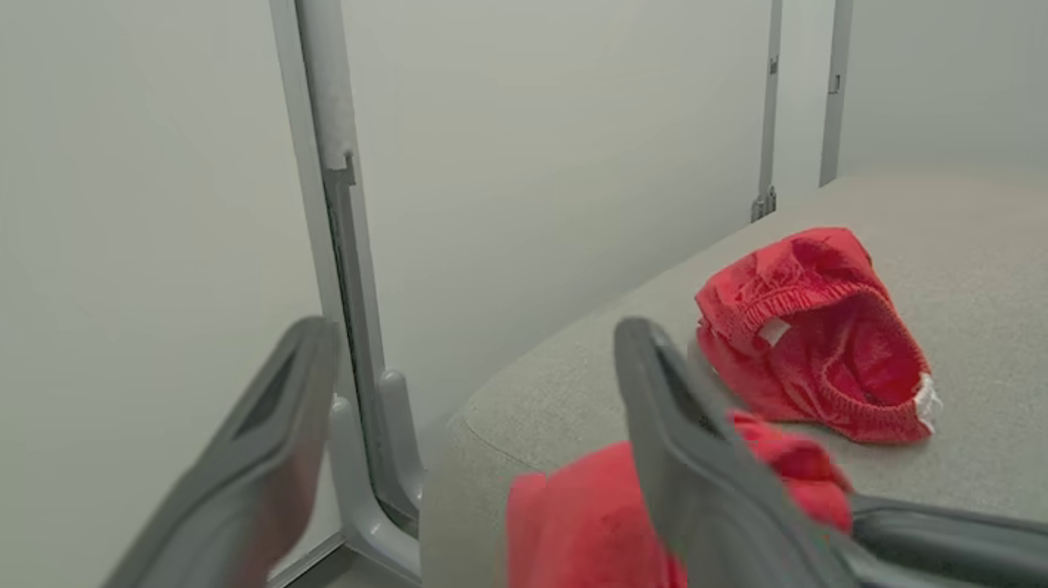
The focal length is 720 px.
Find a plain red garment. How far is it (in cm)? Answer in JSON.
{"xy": [803, 337], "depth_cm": 45.8}
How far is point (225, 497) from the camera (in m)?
0.07
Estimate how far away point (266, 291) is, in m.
0.69
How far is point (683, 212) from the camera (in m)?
1.31
